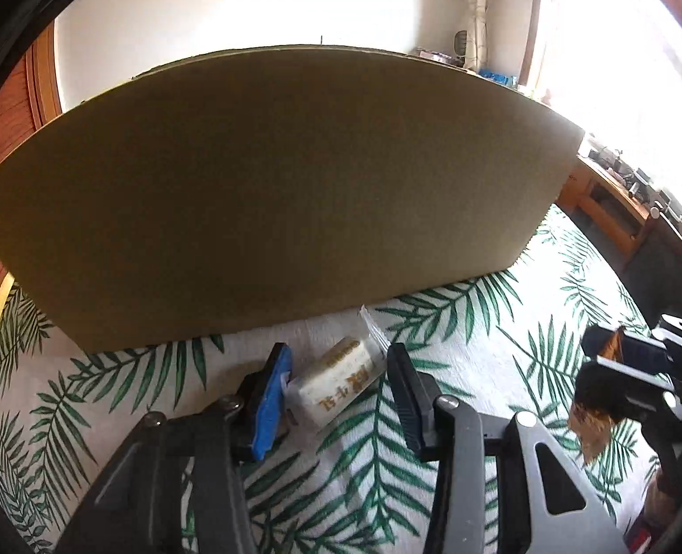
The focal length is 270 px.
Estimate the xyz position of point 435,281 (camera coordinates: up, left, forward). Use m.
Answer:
(-0.003, -0.056, 0.155)

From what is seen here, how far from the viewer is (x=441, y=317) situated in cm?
14.9

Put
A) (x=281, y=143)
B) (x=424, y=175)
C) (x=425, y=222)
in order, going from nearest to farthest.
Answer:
(x=281, y=143) → (x=424, y=175) → (x=425, y=222)

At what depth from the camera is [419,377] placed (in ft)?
0.292

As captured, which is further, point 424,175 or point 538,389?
point 538,389

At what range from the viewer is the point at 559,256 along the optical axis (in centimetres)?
20.2

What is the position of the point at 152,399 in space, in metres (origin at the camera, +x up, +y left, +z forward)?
(-0.061, 0.094, 0.101)

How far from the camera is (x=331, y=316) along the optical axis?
145 mm

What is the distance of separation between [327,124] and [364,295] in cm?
9.3

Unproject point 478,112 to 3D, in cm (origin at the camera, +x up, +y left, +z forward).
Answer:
(5.5, -4.6, 7.0)

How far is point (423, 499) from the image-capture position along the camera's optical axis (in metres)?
0.084

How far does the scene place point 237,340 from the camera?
13.0cm

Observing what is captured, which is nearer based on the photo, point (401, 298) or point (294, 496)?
point (294, 496)

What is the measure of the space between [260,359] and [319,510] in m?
0.077

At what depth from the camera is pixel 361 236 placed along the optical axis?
0.103m

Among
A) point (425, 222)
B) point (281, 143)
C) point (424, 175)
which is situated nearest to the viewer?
point (281, 143)

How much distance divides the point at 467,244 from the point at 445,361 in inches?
2.47

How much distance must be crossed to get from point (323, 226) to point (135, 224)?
0.209 feet

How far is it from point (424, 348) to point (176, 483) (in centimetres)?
12.7

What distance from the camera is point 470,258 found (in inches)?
5.78

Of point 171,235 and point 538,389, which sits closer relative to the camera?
point 171,235

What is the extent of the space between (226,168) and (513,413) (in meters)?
0.167

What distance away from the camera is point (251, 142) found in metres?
0.061
